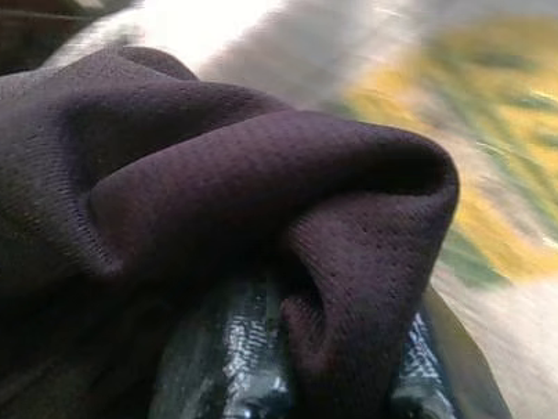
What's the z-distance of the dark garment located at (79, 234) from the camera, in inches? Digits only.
2.7
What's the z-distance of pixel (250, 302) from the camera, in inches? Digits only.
2.5
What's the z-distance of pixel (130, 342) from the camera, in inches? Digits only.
3.2
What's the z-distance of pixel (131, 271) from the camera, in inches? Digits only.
2.8
